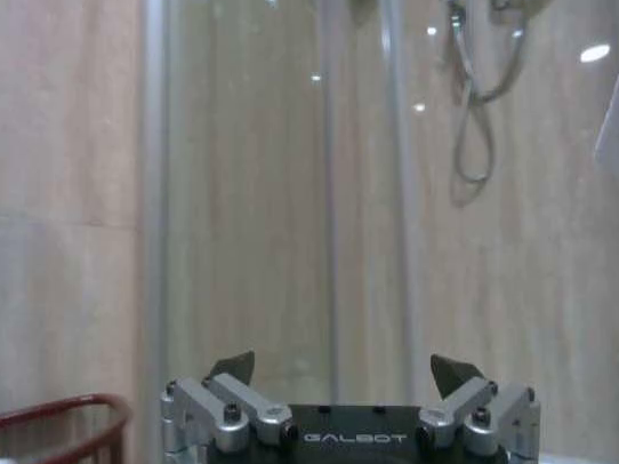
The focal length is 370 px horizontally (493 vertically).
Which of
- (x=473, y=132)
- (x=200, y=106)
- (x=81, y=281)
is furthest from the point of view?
(x=473, y=132)

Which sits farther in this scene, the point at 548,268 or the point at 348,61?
the point at 348,61

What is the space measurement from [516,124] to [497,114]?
5.7cm

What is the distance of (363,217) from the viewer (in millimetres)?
1258

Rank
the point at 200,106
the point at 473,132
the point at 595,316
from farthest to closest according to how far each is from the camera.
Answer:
the point at 473,132 → the point at 595,316 → the point at 200,106

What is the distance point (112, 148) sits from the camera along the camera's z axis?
60.7 centimetres

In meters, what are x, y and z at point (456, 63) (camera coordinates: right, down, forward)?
(0.453, -0.389, 1.145)

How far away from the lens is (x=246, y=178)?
78.6 centimetres

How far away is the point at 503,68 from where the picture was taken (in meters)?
1.072

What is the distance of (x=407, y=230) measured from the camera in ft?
1.597

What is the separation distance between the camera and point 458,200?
1103 mm

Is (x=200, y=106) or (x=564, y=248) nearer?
(x=200, y=106)

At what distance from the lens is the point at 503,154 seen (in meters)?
1.049

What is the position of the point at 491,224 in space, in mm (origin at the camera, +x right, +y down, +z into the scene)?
(519, -15, 1047)

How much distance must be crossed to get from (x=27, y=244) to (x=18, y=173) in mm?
71

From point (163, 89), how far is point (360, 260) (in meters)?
0.745

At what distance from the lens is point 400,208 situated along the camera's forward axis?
497mm

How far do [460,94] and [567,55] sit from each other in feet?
0.909

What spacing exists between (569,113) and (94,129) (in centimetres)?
109.6

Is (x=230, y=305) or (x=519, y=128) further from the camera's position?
(x=519, y=128)

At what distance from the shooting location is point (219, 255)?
2.392 feet

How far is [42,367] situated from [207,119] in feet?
1.315

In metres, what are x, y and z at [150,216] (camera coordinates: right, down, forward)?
(-0.270, -0.019, 0.644)
